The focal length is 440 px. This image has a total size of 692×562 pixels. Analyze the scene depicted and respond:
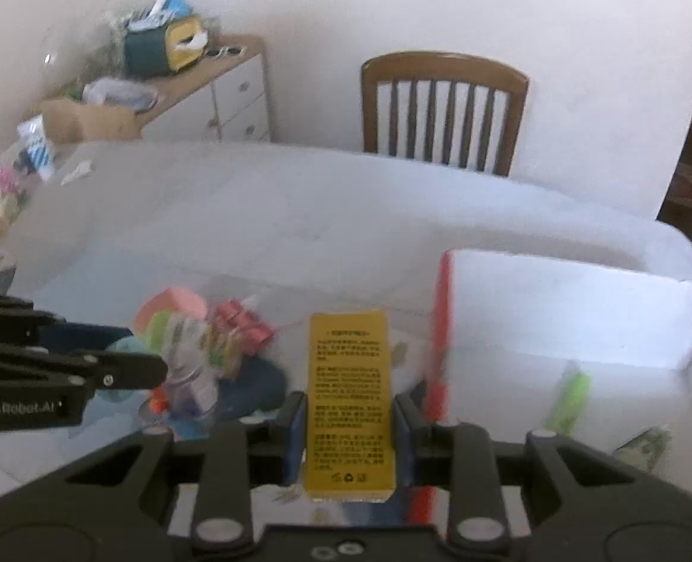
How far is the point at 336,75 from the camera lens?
3.937ft

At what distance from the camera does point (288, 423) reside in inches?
4.15

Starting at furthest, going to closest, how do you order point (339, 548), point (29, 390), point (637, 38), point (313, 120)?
point (313, 120) → point (637, 38) → point (29, 390) → point (339, 548)

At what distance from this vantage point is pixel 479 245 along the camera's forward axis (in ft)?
1.626

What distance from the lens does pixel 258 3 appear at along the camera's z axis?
3.581ft

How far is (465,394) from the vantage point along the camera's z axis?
1.136 feet

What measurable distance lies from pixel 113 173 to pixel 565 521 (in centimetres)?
77.8

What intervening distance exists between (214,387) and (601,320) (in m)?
0.324

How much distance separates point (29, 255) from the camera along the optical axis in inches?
20.22

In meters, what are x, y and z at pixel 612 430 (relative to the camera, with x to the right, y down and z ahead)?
(0.225, 0.124, 0.310)

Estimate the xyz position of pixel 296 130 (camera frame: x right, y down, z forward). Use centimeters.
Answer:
(-15.7, -48.2, 135.9)

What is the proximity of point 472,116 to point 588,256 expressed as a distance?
81.6 centimetres

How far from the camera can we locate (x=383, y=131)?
1232mm

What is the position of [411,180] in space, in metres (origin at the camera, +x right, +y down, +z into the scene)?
(0.090, -0.139, 0.598)

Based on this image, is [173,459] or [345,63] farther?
[345,63]

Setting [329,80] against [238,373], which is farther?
[329,80]

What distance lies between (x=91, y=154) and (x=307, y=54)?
71.3cm

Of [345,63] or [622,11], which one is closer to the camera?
[622,11]

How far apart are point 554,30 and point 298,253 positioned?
0.968 metres

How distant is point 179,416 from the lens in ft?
1.017

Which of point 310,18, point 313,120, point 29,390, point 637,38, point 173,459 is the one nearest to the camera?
point 173,459

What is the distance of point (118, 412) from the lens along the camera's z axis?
341mm

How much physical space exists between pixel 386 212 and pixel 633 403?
0.359 m
